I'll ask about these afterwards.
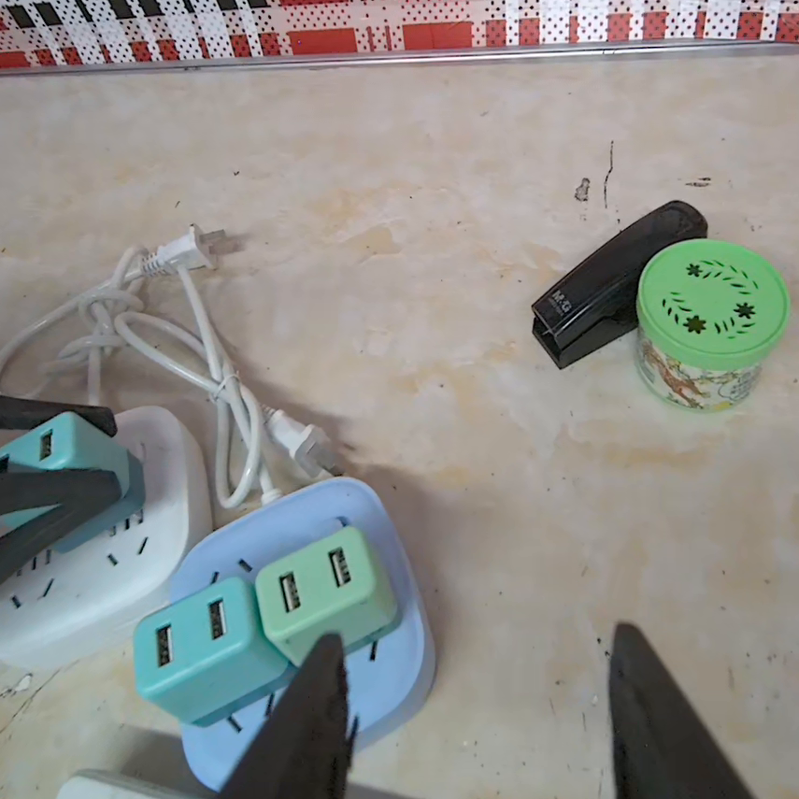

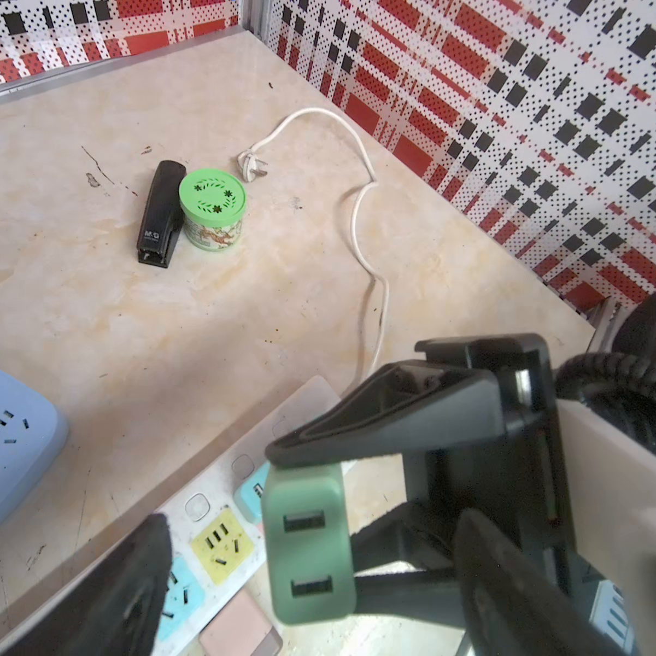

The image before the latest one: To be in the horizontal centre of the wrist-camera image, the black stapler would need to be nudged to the left.
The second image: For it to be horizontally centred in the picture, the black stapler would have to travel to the right.
